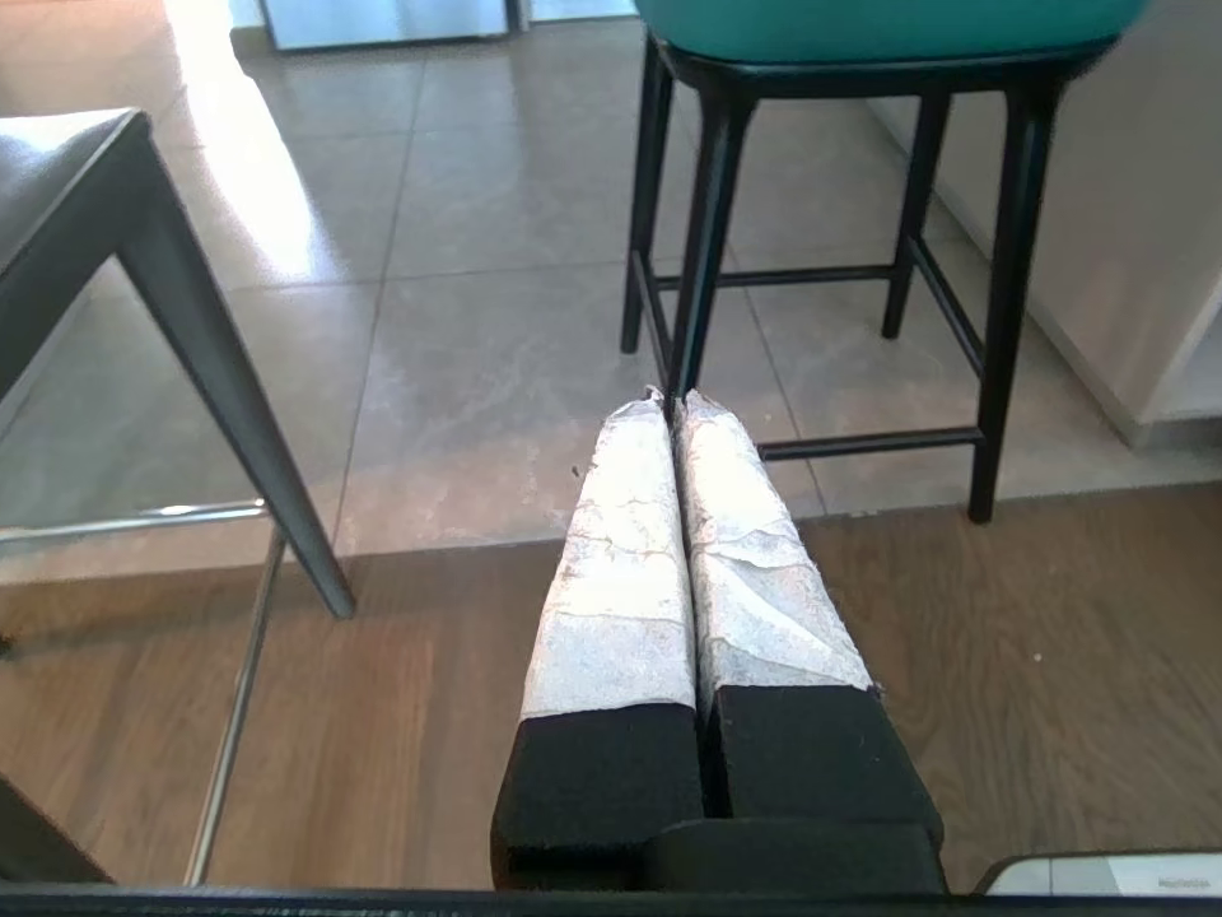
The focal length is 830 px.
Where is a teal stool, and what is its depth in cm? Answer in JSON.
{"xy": [750, 49], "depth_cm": 61.0}
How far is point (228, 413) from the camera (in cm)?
68.3
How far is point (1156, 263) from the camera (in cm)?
92.1
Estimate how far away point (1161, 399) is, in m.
0.948
